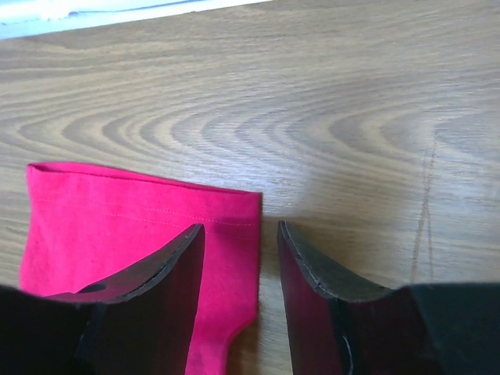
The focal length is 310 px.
Q: how far do I still have to push forward to be even with the cloth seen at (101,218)
Reply in plain English.
A: The cloth lies ahead of the gripper tips, along the gripper axis, by 30 mm.
Q: Camera view: the cloth left or right of the gripper? Reply in plain English.
A: To grasp the cloth, the jaws have to slide left.
